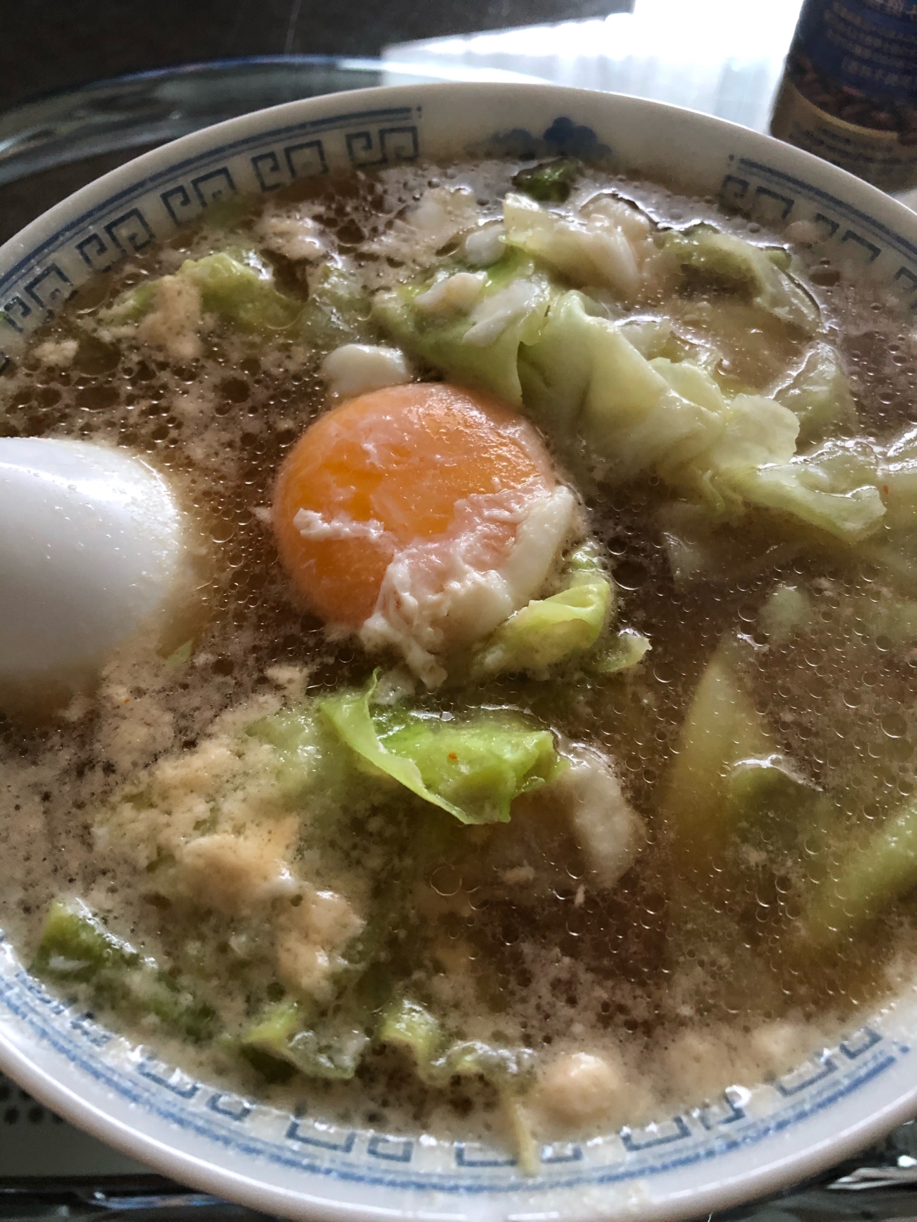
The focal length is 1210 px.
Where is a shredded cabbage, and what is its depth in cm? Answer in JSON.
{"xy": [449, 753], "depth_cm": 16.9}
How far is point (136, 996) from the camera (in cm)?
16.1
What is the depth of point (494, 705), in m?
0.184
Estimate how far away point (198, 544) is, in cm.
19.9
